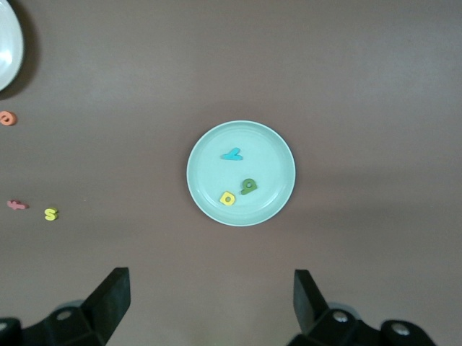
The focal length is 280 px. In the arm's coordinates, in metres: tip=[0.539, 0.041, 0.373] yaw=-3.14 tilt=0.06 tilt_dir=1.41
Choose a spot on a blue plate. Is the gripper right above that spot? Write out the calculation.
Blue plate: at (241, 165)
Going straight down, the gripper lands at: (227, 170)
Offset right in the image ≈ 0.027 m
Offset up in the image ≈ 0.011 m
Image right, in the arm's axes = (cos(yaw), sin(yaw)) = (cos(-3.14), sin(-3.14)) = (-1.000, -0.002)
Image up, in the arm's axes = (-sin(yaw), cos(yaw)) = (0.002, -1.000)
Move = offset right × image right + offset up × image up = 0.027 × (-1.000, -0.002) + 0.011 × (0.002, -1.000) = (-0.027, -0.011) m
New position = tip + move = (0.539, 0.041) + (-0.027, -0.011) = (0.512, 0.030) m
Length of the move = √((-0.027)² + (-0.011)²) = 0.029 m
Lined up (within 0.02 m)? 0.029 ≥ 0.02, so no
